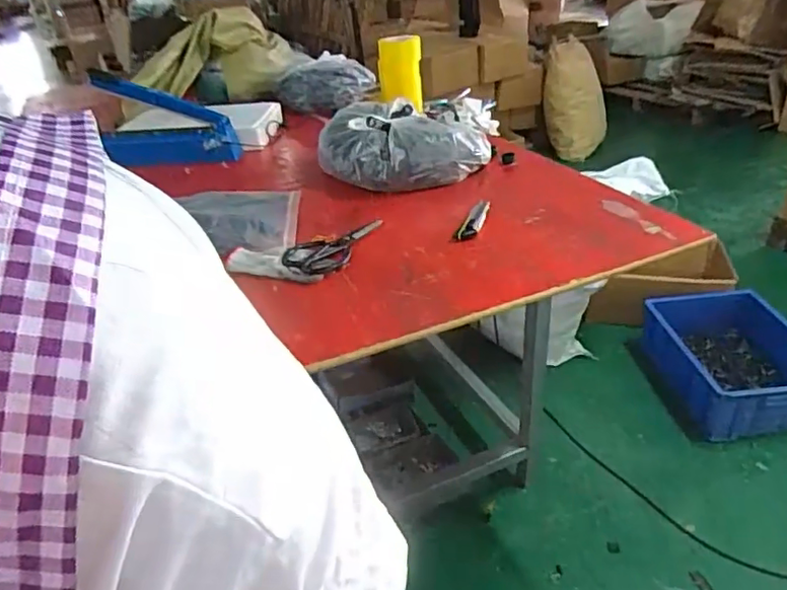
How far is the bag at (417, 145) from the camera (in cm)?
131.5
